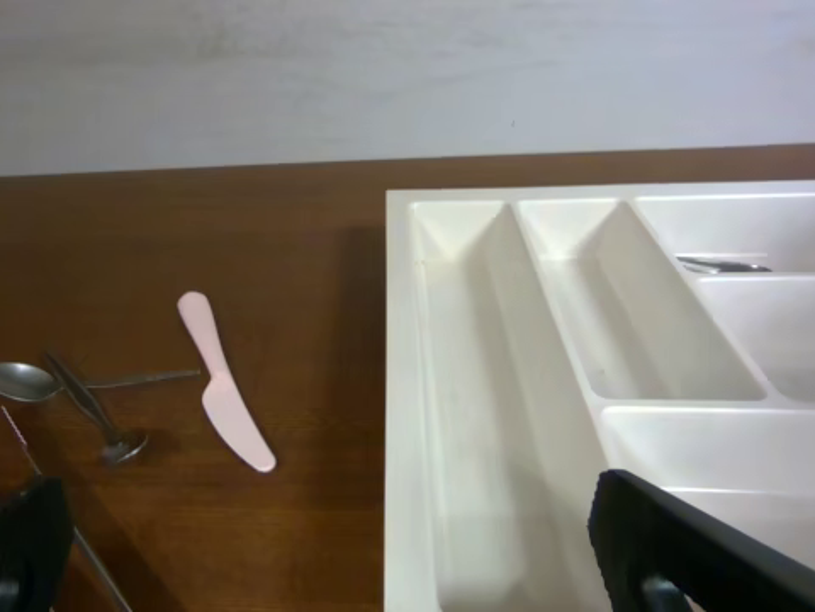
### Cutting away the image from the top down, is the utensil at (126, 442) gone before the handle at (194, 308)?
[a] no
[b] yes
[a] no

### In pixel coordinates with the origin at the top-left and y increasing downward, which has the larger y value: the utensil at (126, 442) or the handle at (194, 308)?
[a] the utensil
[b] the handle
[a] the utensil

### Should a planner that only sees the right half of the picture be able to grasp the utensil at (126, 442)?
[a] yes
[b] no
[b] no

